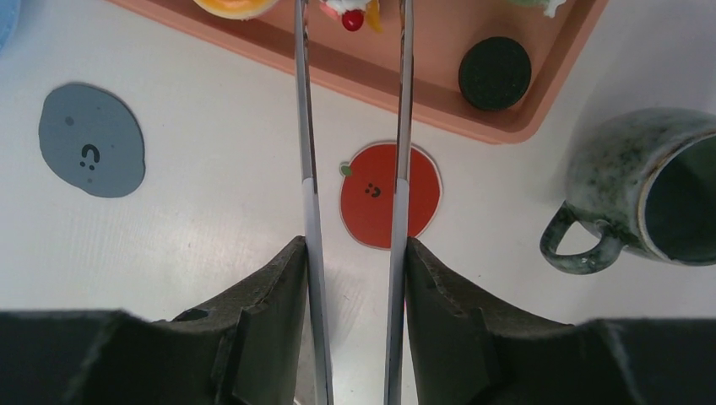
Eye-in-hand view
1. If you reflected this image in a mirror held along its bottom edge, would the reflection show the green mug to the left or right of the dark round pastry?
Right.
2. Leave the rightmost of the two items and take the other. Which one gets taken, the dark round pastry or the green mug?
The dark round pastry.
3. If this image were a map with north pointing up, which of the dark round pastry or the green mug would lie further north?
The dark round pastry.
